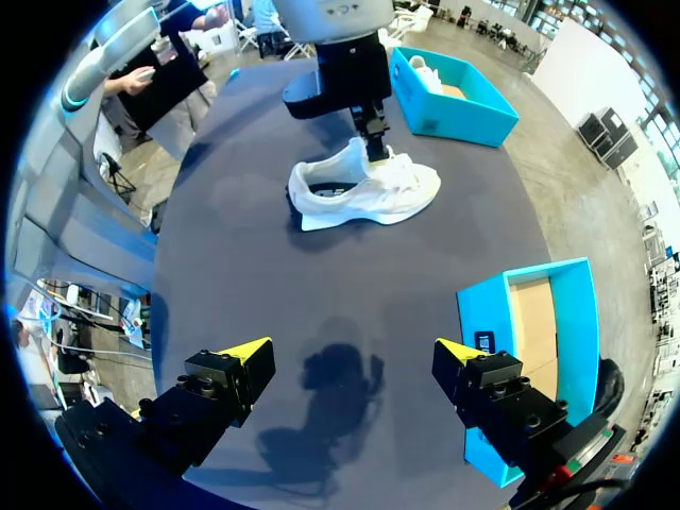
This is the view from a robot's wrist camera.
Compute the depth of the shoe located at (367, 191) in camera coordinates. 33.4 centimeters
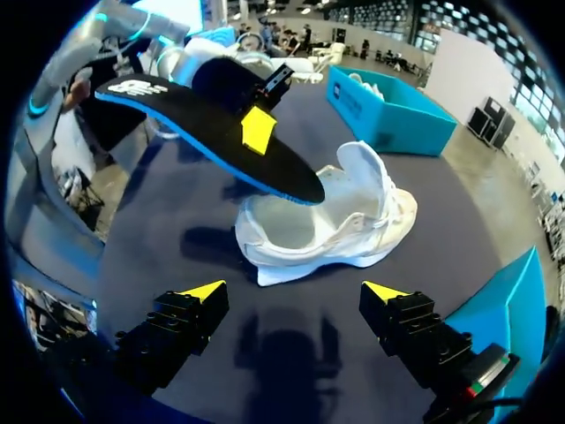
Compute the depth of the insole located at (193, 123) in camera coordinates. 10.4 centimeters
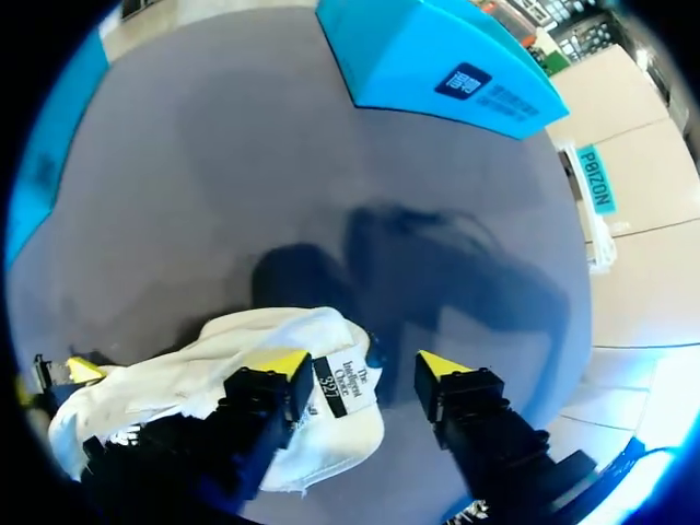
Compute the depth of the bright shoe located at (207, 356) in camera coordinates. 10.1 centimeters
